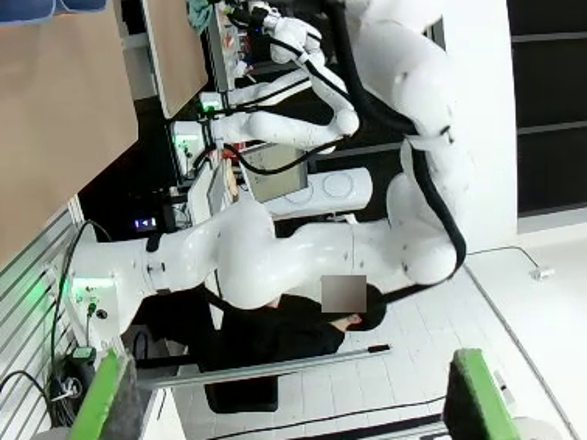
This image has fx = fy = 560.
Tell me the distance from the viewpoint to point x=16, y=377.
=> It's about 2.5 ft away.
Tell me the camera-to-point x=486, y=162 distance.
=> Somewhere near 13.6 ft.
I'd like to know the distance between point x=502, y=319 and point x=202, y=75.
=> ~7.6 ft
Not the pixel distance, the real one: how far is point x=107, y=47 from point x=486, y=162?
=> 12.0 ft or so.
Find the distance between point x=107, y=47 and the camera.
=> Its depth is about 3.2 ft.
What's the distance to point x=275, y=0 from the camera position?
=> About 1.9 ft from the camera.
